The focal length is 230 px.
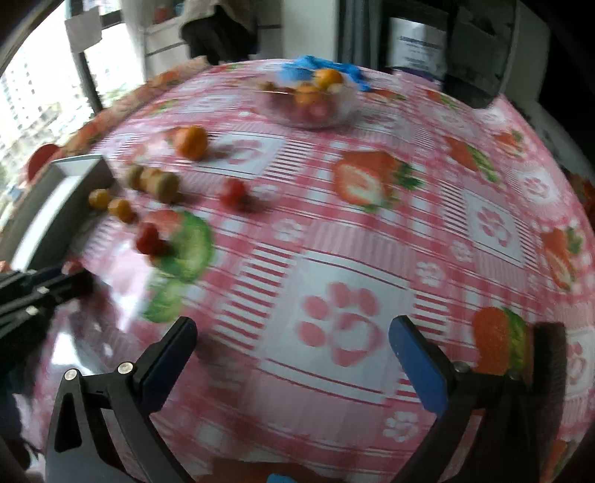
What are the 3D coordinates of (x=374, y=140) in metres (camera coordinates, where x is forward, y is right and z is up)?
(0.203, 0.085, 0.117)

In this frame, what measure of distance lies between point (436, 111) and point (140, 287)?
45.6 cm

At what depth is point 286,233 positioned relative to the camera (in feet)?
0.472

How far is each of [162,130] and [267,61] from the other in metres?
0.379

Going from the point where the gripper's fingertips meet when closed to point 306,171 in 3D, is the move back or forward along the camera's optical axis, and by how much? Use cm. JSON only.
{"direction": "forward", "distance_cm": 4.6}

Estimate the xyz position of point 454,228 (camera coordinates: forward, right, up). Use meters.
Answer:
(0.145, 0.127, 0.020)

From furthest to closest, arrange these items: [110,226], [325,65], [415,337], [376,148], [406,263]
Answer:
[325,65] → [376,148] → [110,226] → [406,263] → [415,337]

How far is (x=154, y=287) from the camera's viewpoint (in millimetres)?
126

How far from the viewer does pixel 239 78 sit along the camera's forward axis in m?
0.349

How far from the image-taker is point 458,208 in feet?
0.510

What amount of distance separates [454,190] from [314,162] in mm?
133

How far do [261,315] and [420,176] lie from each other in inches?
6.93

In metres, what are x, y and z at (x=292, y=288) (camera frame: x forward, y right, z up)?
(0.125, 0.000, -0.018)

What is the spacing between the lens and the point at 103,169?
174 millimetres

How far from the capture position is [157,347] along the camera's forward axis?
0.075 meters

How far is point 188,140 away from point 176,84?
16.20 inches

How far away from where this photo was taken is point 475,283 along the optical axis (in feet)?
0.395

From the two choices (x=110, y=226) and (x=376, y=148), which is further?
(x=376, y=148)

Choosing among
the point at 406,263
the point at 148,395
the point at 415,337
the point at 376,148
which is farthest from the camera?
the point at 376,148

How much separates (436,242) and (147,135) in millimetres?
357

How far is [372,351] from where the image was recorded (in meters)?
0.104

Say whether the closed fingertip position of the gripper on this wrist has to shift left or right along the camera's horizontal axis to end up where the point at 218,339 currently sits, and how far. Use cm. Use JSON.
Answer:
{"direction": "left", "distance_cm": 4.0}

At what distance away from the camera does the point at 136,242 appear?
0.126 m

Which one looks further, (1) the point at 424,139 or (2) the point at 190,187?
(1) the point at 424,139

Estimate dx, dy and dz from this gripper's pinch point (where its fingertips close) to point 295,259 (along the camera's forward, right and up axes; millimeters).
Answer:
(5, 1, 34)

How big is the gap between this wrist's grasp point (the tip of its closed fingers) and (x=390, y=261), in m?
0.067
